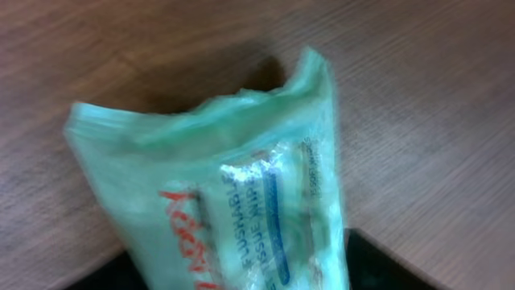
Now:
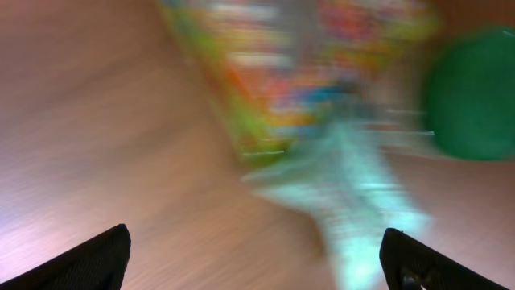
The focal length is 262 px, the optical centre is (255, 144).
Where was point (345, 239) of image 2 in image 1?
out of view
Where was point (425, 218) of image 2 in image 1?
out of view
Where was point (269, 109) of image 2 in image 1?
out of view
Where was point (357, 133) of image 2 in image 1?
out of view
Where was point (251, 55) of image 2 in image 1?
out of view
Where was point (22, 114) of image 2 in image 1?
out of view
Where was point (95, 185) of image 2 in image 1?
out of view
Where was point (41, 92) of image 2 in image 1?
out of view
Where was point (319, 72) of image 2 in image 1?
out of view
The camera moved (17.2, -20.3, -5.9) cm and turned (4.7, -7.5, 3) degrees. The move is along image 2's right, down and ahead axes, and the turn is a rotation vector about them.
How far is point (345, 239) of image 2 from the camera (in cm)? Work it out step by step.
In image 1: out of view, so can't triangulate
Estimated depth ≈ 20.7 cm
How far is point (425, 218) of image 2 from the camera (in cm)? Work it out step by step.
In image 1: out of view, so can't triangulate
Estimated depth ≈ 22.2 cm
